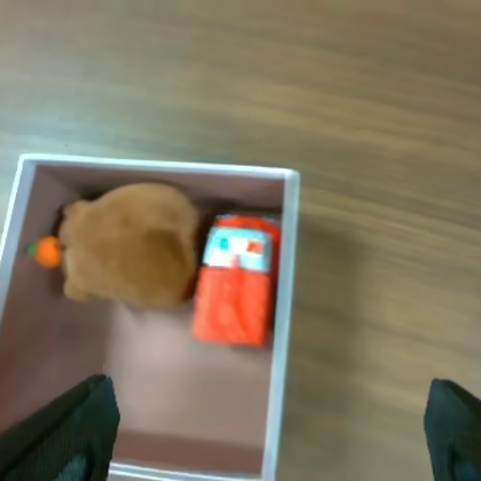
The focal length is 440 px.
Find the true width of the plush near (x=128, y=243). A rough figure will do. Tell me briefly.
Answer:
4 in
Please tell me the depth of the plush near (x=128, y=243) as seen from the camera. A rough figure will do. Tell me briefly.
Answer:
Approximately 12 in.
